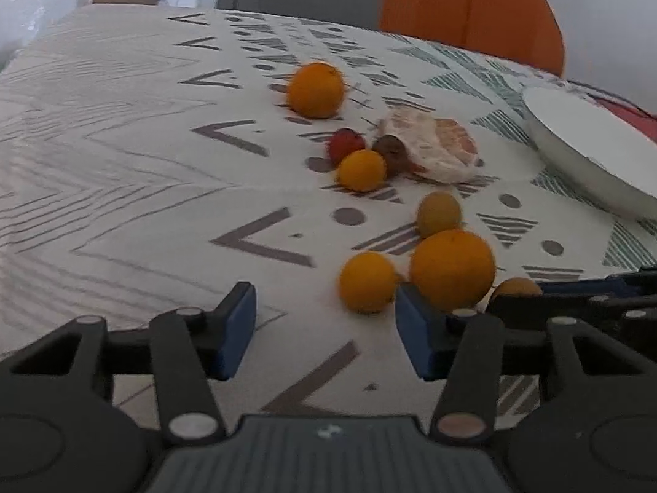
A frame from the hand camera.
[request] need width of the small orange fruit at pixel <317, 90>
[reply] ~4.0 centimeters
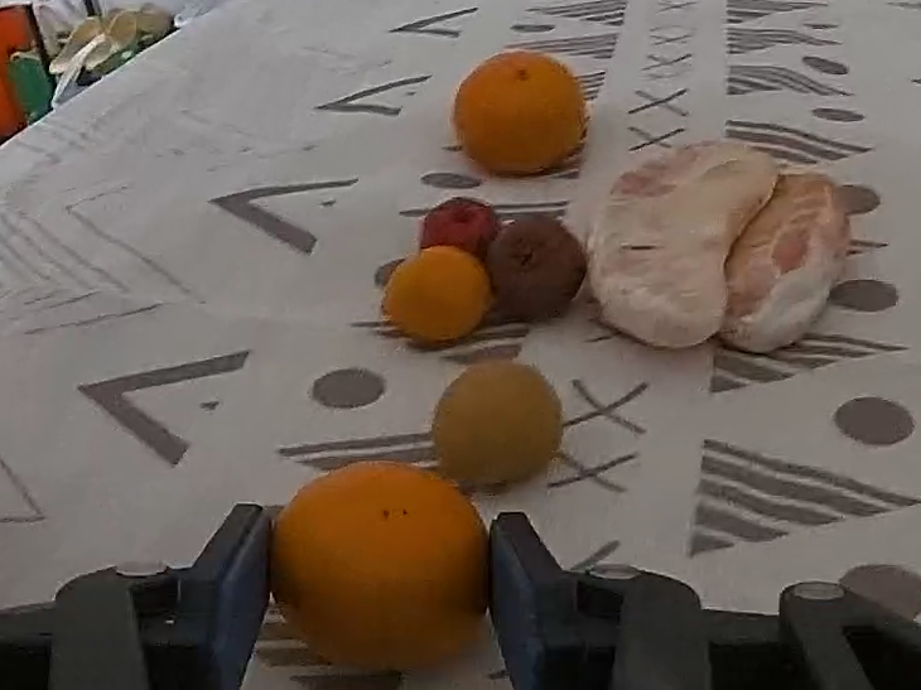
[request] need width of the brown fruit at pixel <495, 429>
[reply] ~2.7 centimeters
